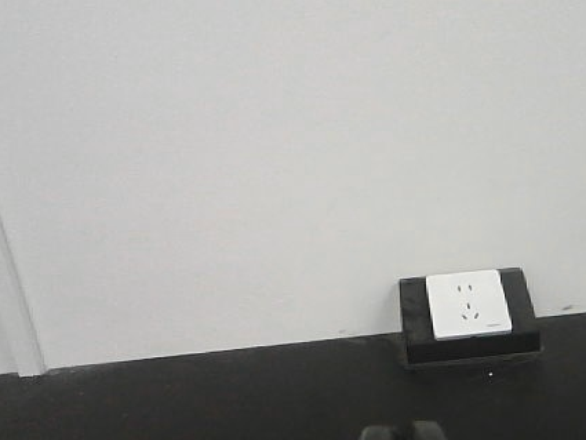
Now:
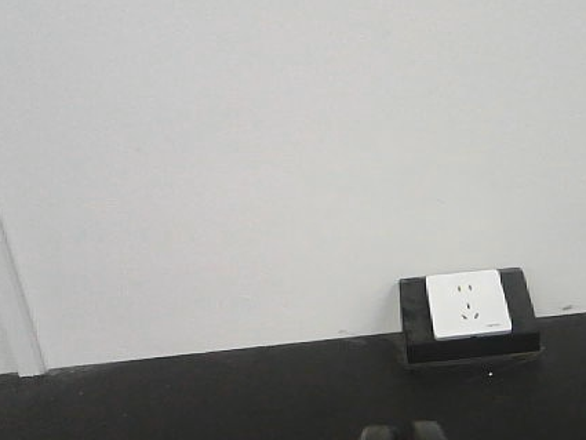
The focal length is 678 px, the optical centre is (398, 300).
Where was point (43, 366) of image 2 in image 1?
[43, 366]
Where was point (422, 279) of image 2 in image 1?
[422, 279]
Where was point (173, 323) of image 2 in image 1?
[172, 323]
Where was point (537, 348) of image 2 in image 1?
[537, 348]
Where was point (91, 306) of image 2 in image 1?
[91, 306]
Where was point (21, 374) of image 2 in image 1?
[21, 374]
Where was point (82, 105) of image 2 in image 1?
[81, 105]
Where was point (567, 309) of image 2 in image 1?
[567, 309]
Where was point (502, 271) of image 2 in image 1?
[502, 270]
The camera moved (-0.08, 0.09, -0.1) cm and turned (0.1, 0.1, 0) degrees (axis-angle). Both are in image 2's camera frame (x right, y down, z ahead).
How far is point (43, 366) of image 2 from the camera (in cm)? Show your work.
Match in image 1: (43, 366)
Lens distortion: small
Without the rotation = (43, 366) rotated by (-0.1, -0.1, 0) degrees = (41, 367)
Shift in x = 41 − 43 = -2 px, too small to triangulate
Estimated depth ≈ 80.1 cm
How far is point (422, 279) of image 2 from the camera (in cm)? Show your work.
Match in image 1: (422, 279)
Lens distortion: small
Without the rotation = (422, 279) rotated by (-0.1, -0.1, 0) degrees = (421, 280)
Shift in x = 421 − 422 = -1 px, too small to triangulate
Estimated depth ≈ 78.3 cm
